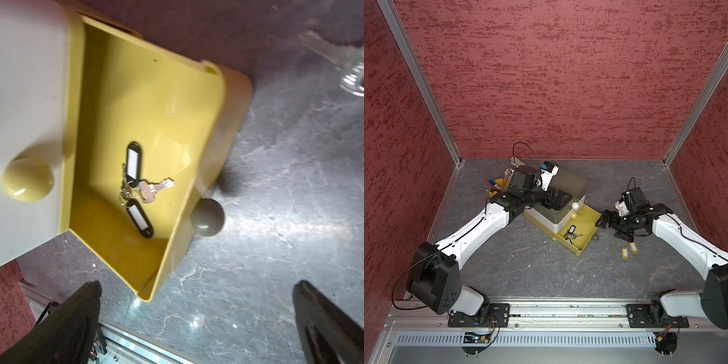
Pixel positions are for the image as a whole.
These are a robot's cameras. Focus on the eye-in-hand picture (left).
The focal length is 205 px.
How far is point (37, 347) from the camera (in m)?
0.061
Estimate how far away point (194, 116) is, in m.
0.180
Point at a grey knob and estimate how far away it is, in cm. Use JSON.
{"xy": [206, 216], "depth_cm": 15.4}
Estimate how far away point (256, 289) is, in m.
0.202
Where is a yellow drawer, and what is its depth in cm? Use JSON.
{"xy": [144, 104], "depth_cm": 20.0}
